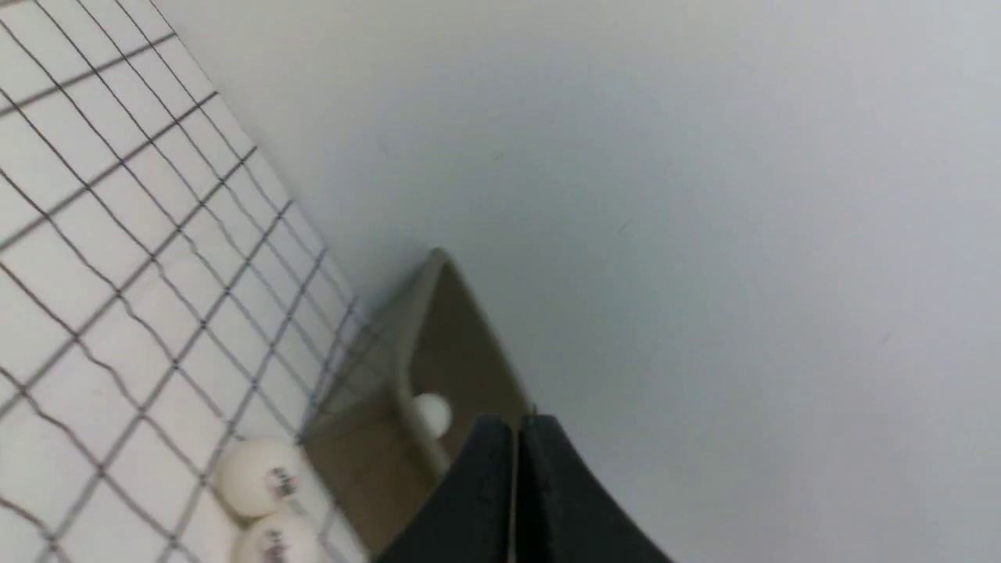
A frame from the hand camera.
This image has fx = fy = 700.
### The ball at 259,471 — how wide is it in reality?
My estimate is 3.8 centimetres.

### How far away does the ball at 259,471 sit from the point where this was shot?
The depth is 35.0 centimetres.

